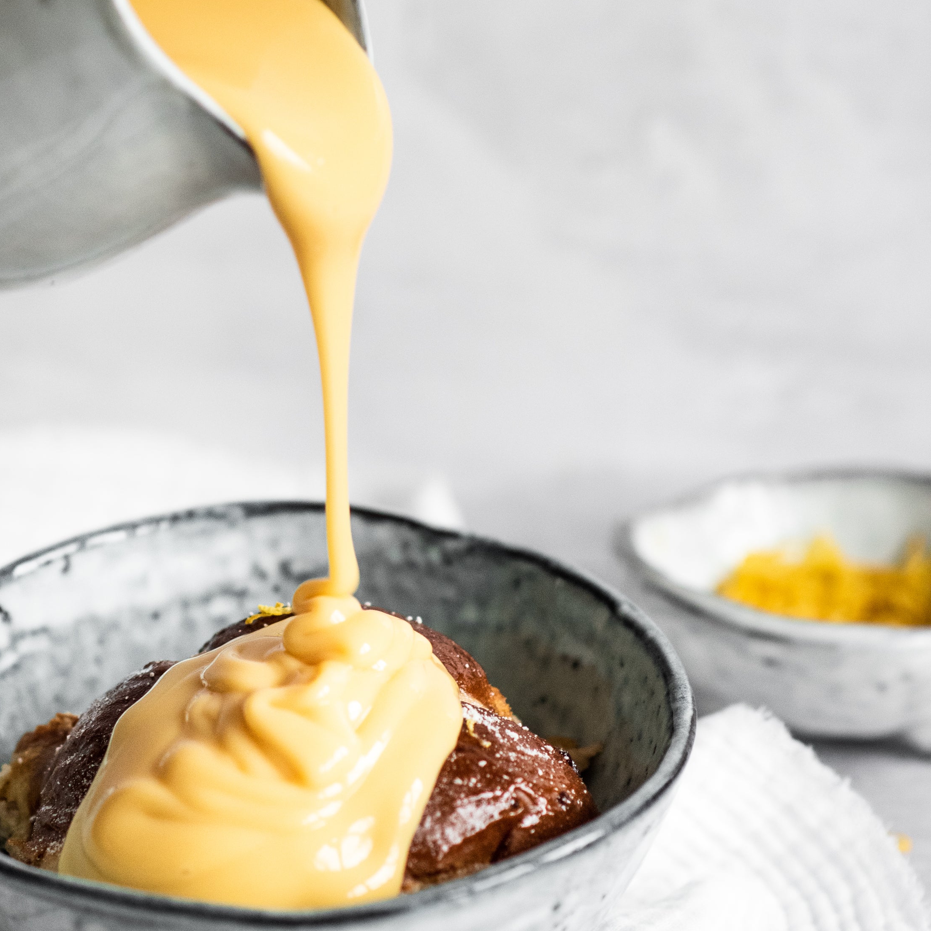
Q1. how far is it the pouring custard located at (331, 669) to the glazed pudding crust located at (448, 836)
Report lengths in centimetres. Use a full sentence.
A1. The straight-line distance between the pouring custard located at (331, 669) and the glazed pudding crust located at (448, 836) is 3.9 cm.

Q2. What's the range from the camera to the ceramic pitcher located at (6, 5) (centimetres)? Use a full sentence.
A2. Along the camera's viewing axis, the ceramic pitcher located at (6, 5) is 54.2 cm out.

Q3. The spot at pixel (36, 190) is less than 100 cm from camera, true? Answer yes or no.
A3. Yes.

